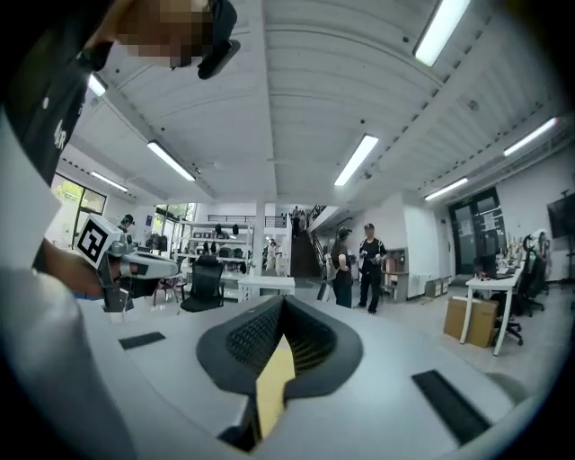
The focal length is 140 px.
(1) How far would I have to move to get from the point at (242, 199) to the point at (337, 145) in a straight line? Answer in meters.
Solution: about 2.97 m
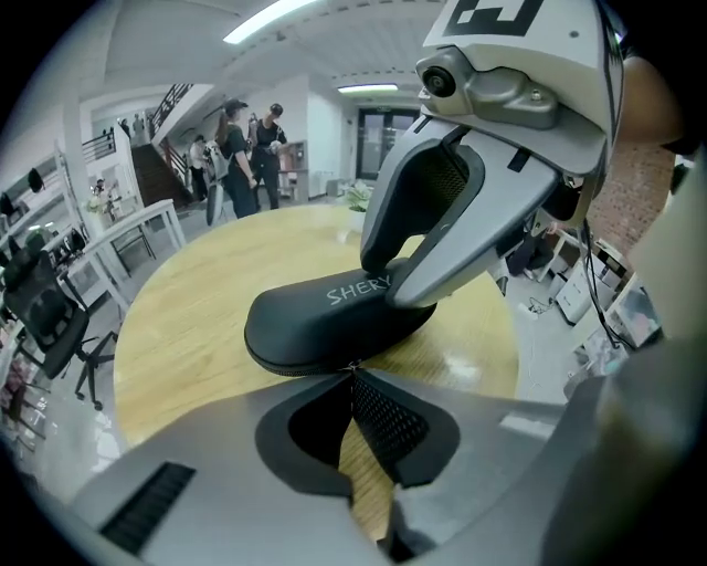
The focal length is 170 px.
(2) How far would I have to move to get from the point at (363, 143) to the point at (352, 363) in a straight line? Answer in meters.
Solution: about 5.68 m
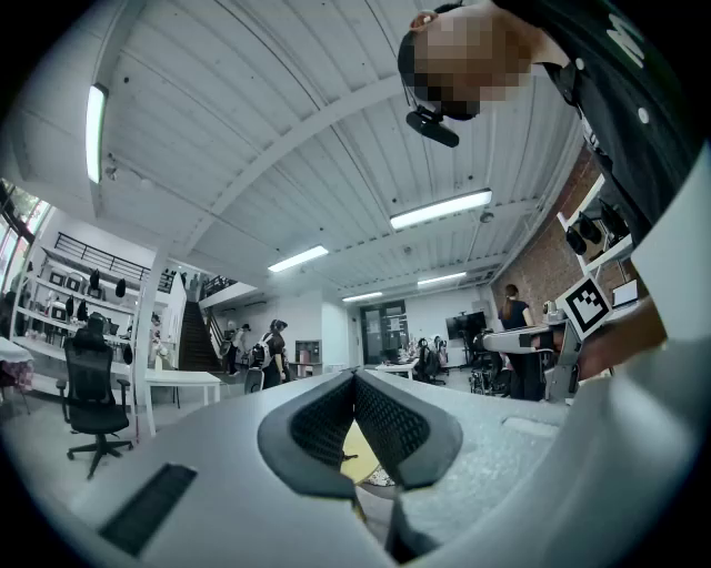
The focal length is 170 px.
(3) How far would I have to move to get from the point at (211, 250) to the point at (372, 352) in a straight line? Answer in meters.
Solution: about 5.46 m
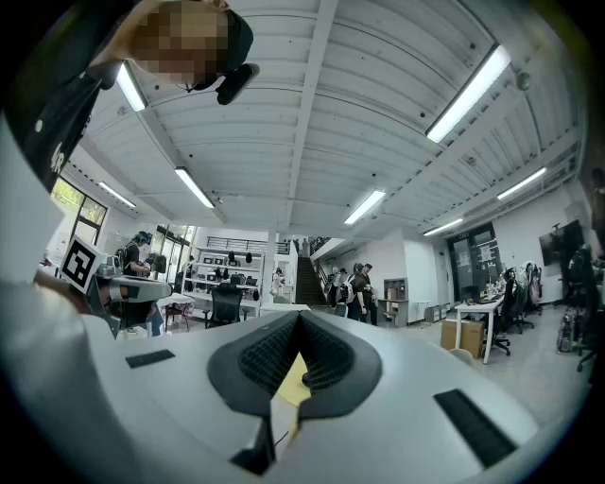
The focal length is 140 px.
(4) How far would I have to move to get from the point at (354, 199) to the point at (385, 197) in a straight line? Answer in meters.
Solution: about 0.70 m
